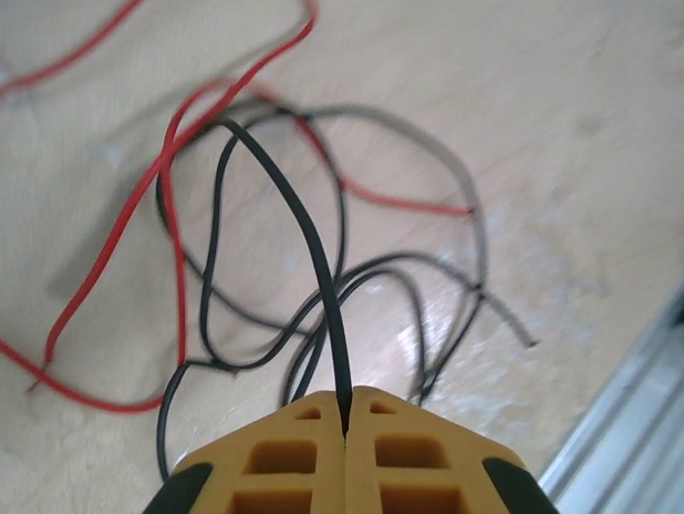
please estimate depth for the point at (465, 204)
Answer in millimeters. Approximately 233 mm.
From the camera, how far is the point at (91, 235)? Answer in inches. Close to 6.8 in.
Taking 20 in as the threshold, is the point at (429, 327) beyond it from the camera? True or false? false
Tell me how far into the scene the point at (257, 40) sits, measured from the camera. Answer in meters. Around 0.201 m.
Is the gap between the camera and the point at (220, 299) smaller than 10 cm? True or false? false
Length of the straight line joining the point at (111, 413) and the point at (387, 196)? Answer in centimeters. Just about 15.5 cm.
